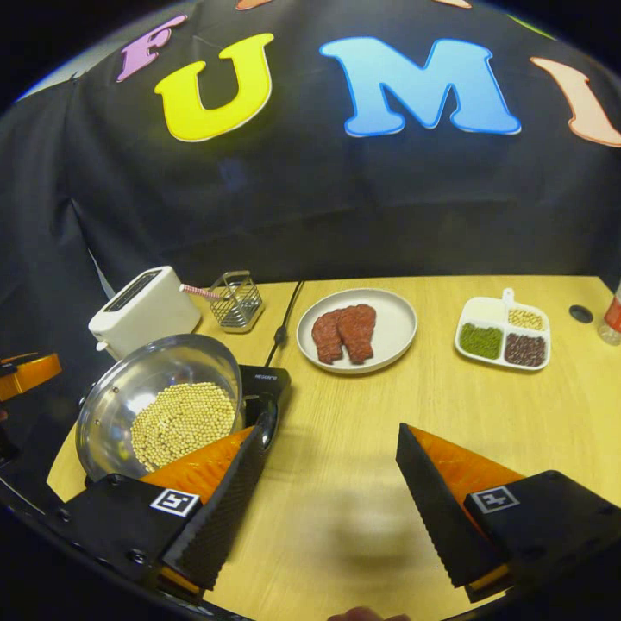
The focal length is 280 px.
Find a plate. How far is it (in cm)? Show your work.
Position in the image: (394, 324)
Edge pixels: (297, 331), (415, 331)
Size in pixels = 415 − 297 = 118 px
Actual size ≈ 20.4 cm
Distance from the camera = focal length × actual size / size in pixels = 280 × 20.4 / 118 = 48.4 cm
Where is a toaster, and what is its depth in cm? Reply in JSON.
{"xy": [149, 313], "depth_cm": 46.2}
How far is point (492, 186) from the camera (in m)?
0.420
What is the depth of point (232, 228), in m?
0.618
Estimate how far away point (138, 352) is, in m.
0.349
